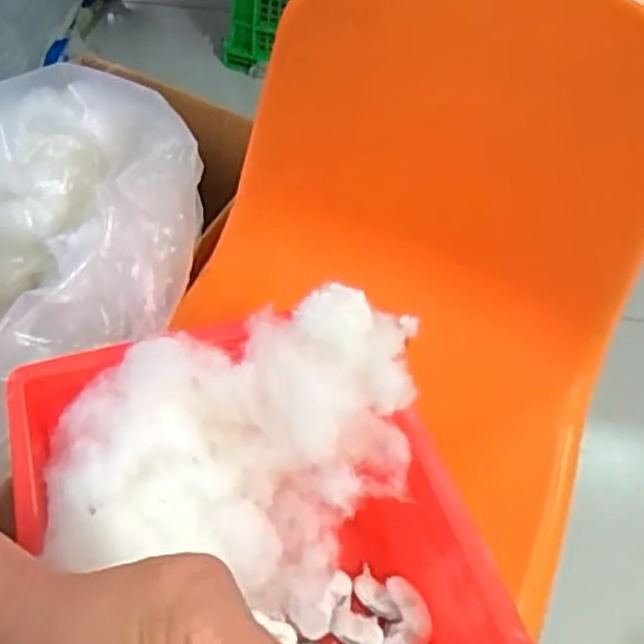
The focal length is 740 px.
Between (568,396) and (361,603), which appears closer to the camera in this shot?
(361,603)

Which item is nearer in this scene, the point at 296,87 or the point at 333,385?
the point at 333,385

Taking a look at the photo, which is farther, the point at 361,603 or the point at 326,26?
the point at 326,26

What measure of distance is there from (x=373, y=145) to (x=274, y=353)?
260 mm

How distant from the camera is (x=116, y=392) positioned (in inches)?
17.56

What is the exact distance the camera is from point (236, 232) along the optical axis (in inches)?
27.45

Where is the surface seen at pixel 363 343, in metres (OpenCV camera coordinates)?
(0.020, 0.009, 0.457)

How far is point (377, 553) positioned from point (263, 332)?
0.157 metres

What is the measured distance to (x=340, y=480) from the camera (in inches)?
17.73

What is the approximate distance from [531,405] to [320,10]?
0.340 meters

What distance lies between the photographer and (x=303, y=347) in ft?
1.471

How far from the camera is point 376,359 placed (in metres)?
0.456

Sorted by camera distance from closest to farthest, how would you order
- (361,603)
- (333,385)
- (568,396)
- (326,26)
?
(333,385), (361,603), (326,26), (568,396)

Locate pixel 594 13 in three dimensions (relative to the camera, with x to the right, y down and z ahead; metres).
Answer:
(0.168, -0.197, 0.489)

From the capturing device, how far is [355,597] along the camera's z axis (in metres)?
0.511

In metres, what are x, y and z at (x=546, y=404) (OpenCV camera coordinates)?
(0.159, 0.055, 0.623)

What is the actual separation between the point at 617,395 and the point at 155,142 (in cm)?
70.3

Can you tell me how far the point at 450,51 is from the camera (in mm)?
567

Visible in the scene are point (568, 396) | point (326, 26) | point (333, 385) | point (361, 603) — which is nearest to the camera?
point (333, 385)

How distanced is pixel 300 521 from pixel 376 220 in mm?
292

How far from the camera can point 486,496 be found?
2.044 ft

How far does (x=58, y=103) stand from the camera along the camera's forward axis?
2.328 ft

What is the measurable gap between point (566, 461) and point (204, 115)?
48.2 centimetres
